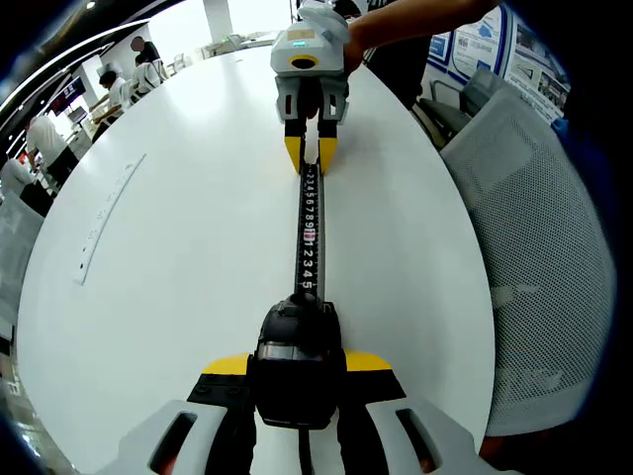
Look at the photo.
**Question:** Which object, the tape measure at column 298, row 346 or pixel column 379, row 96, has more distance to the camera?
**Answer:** pixel column 379, row 96

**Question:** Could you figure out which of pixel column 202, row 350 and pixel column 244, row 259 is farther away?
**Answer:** pixel column 244, row 259

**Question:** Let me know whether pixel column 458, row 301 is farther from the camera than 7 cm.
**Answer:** yes

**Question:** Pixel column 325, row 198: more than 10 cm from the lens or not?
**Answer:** yes

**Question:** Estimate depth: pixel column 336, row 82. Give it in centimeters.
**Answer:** 18.6 cm

